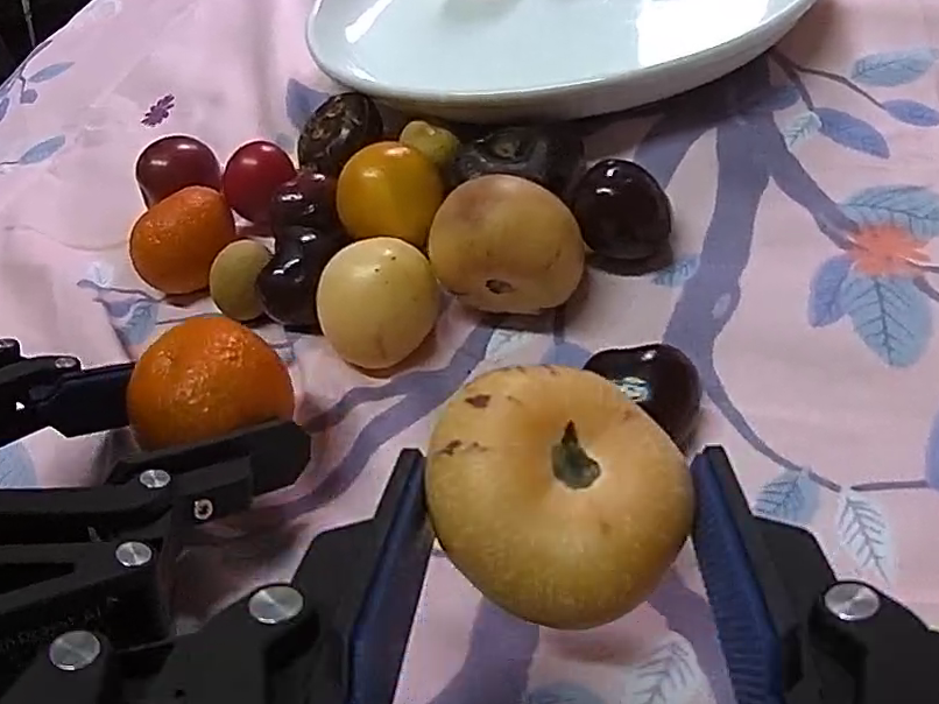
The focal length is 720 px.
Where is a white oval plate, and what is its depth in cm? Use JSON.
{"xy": [637, 27], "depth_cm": 31.2}
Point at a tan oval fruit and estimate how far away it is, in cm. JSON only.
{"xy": [560, 494], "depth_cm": 10.8}
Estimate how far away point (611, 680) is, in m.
0.124
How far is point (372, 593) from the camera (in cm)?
8.2
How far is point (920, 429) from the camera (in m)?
0.167
